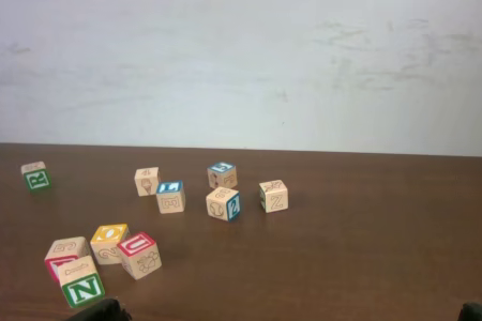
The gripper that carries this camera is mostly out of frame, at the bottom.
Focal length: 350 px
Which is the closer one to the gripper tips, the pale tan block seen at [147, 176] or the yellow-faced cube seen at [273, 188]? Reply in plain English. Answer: That's the yellow-faced cube.
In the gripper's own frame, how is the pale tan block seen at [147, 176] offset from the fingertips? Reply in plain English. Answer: Move 0.201 m to the left, 0.111 m down and 0.378 m forward.
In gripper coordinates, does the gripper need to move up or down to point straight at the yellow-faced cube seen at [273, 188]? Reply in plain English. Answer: It's down.
